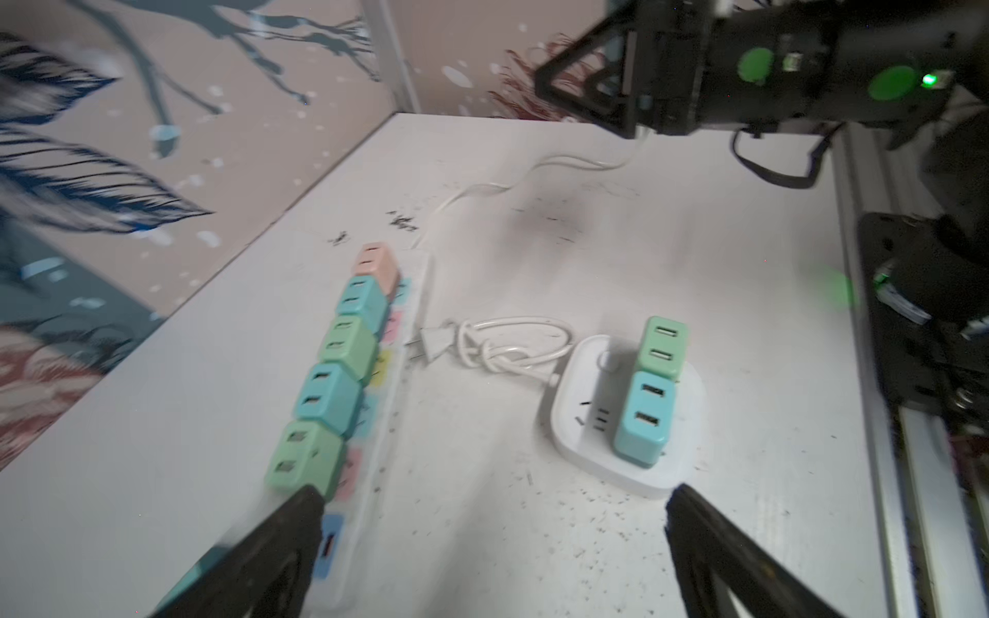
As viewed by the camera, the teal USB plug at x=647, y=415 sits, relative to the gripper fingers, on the right.
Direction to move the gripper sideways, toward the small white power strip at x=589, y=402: right.
